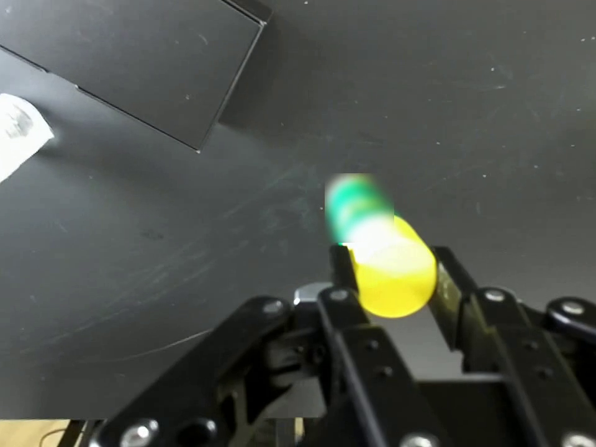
1. Measure the straight-line distance from the surface at (18, 287) to the glue near (395, 282). Give it in cm. Leave out the unit.
47.0
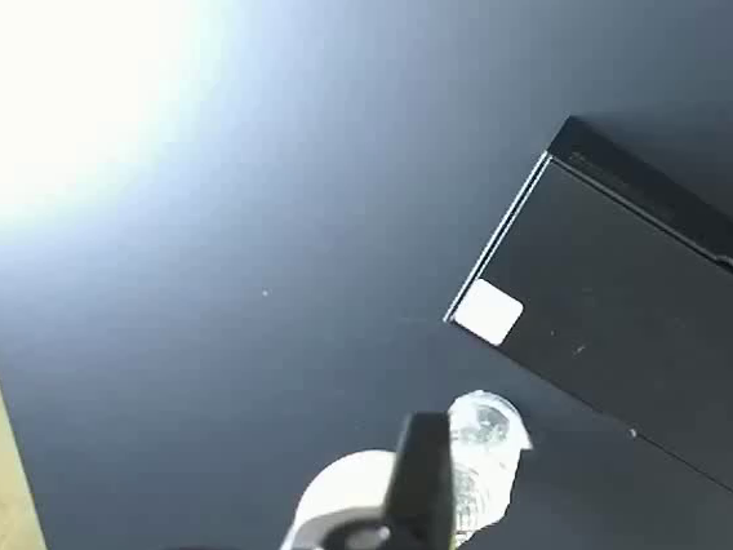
2. Measure the straight-line distance from the white label near (488, 314) to the surface at (500, 369). Give it in cm. Leave out the unit.
10.7
